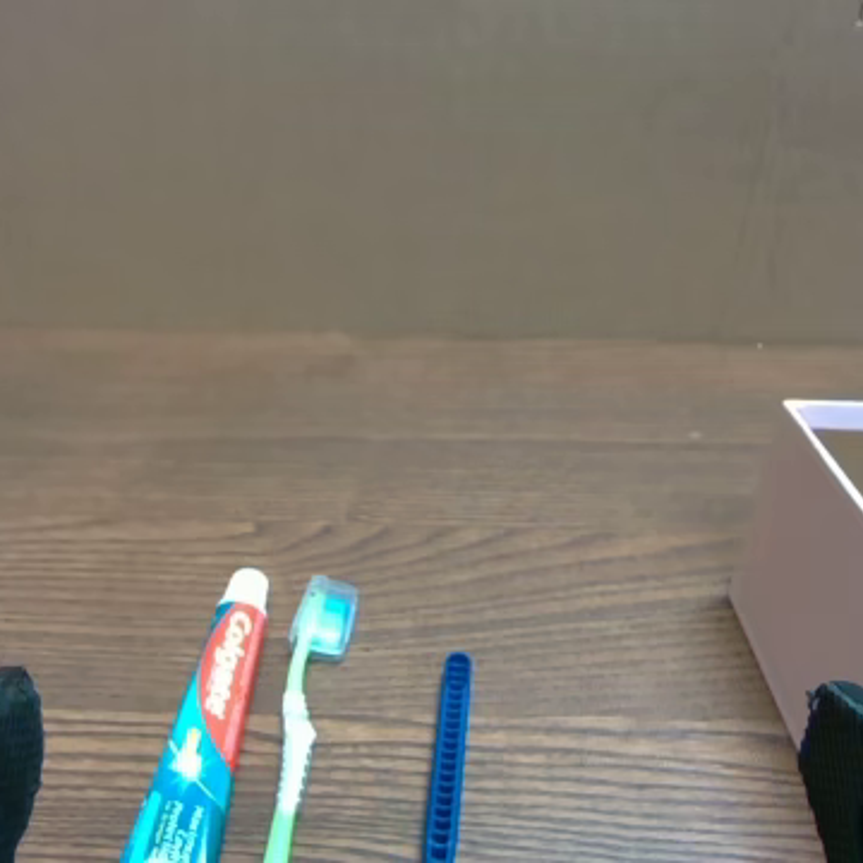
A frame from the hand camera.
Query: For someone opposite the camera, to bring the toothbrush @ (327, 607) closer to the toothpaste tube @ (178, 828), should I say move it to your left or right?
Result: Right
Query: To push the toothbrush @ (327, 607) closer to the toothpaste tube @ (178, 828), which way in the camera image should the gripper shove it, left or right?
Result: Left
